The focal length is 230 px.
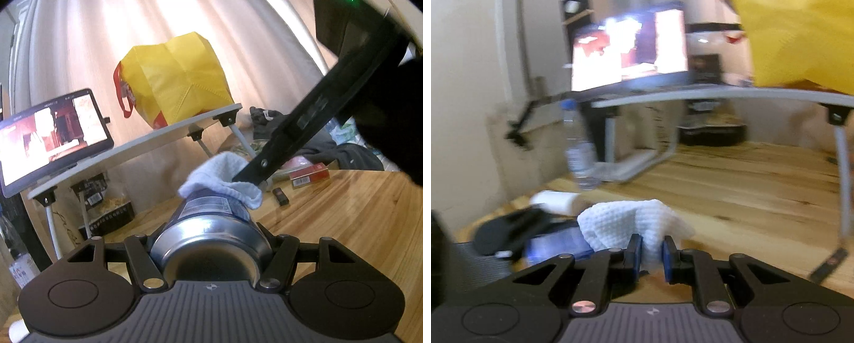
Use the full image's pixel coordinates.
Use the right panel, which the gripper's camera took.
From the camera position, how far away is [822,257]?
0.221 metres

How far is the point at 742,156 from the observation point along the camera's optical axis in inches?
23.58

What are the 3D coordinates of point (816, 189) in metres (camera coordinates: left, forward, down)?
(-0.362, 0.375, 0.030)

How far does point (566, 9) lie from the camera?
1.613 ft

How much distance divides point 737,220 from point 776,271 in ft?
0.990

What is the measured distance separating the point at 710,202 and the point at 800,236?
18.2cm

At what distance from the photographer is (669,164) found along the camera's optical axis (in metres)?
0.628

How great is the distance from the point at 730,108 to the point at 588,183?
508 mm

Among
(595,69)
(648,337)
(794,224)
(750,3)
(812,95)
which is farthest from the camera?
(595,69)

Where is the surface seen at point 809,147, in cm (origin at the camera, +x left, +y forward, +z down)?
(-52.0, 57.5, -8.6)

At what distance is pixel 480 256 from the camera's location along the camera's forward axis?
15.7 centimetres

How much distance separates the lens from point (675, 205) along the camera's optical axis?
0.425 metres

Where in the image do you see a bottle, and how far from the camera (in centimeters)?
[579, 151], 52.3 centimeters

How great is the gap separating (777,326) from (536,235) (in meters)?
0.196

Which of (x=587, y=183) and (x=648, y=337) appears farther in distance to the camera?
(x=587, y=183)

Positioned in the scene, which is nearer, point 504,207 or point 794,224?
point 794,224

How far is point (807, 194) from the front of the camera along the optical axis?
14.38 inches

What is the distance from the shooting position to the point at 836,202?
316 mm
